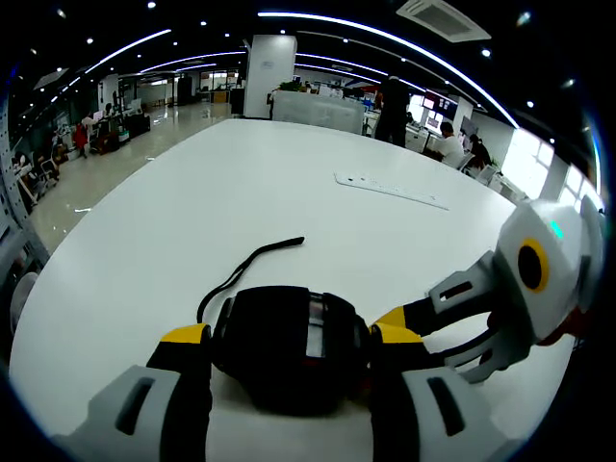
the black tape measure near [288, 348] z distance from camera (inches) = 3.0
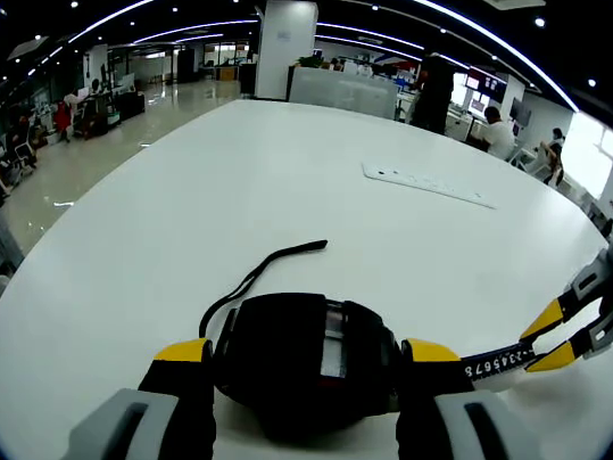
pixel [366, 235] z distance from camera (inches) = 10.8
